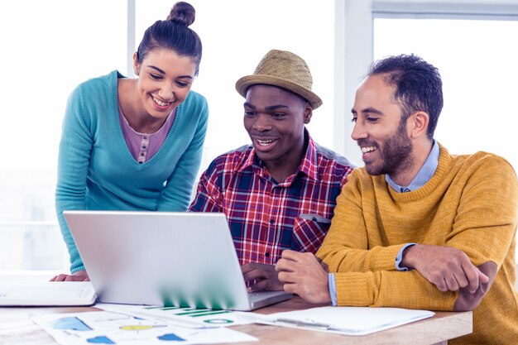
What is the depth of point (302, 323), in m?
2.09
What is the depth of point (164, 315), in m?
2.16
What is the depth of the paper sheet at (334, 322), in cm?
212.1
